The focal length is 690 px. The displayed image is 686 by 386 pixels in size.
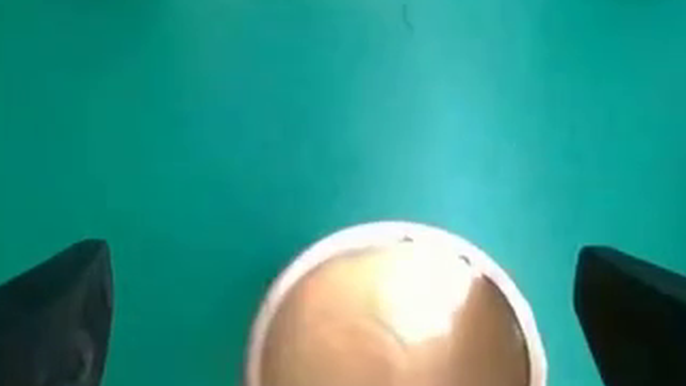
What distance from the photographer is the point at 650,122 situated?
0.267m

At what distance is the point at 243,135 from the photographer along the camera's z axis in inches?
9.98

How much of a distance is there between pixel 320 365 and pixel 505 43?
0.557 feet

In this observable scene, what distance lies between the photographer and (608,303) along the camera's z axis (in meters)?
0.102

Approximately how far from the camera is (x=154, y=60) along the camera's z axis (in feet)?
0.836

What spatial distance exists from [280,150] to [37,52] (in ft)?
0.329

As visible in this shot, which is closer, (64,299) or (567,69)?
(64,299)

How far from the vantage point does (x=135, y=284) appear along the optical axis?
0.798 feet

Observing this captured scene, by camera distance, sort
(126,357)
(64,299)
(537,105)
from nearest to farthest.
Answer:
(64,299) < (126,357) < (537,105)

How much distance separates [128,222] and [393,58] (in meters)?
0.115

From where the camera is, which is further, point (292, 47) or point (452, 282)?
point (292, 47)

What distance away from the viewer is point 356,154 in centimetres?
25.6

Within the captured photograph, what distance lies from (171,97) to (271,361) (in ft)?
0.467

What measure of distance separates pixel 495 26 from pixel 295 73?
7.9cm

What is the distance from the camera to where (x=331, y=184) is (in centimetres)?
25.4

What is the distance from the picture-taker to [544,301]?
0.835 feet

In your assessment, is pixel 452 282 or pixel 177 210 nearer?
pixel 452 282

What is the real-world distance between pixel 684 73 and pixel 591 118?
0.042 meters

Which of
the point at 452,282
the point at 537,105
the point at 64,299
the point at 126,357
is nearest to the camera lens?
the point at 64,299

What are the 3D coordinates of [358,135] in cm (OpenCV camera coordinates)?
(0.5, -2.2, 25.7)

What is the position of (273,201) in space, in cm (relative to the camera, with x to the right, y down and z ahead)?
(-2.6, 0.3, 25.1)

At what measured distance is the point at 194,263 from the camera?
0.807ft

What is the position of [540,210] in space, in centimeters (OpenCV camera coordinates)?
(7.1, 0.6, 25.9)
